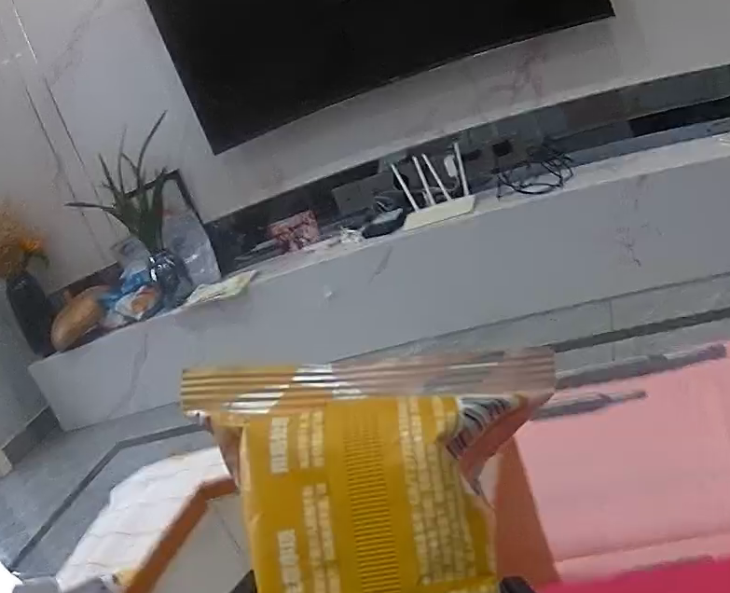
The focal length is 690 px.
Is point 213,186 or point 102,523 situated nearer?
point 102,523

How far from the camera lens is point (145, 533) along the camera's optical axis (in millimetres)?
643

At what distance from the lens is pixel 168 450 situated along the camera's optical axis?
6.333 feet

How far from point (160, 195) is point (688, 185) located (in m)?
1.540

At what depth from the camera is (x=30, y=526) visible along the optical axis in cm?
184.3

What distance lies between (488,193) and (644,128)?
1.567ft

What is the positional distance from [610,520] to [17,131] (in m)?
2.510

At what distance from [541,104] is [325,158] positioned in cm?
64.5

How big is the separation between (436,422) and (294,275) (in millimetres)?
1848

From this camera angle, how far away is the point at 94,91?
7.111 feet

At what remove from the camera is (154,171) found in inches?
87.61

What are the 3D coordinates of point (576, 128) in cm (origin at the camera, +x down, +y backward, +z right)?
(-47.9, -183.5, 57.1)

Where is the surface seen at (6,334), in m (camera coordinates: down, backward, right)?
(0.099, -2.518, -1.415)

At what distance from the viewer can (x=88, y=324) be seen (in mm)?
2298

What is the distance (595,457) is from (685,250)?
1306mm

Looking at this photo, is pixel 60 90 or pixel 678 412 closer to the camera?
pixel 678 412

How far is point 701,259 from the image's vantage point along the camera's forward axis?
159.9 cm

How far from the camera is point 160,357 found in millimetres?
2204

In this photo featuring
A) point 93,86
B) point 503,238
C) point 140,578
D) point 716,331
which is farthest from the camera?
point 93,86

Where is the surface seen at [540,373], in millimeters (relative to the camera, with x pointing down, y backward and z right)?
(15, -140, 36)

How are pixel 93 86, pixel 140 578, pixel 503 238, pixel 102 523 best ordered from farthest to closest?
pixel 93 86 > pixel 503 238 > pixel 102 523 > pixel 140 578

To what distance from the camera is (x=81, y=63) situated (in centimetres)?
214.2

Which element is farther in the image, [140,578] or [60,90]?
[60,90]
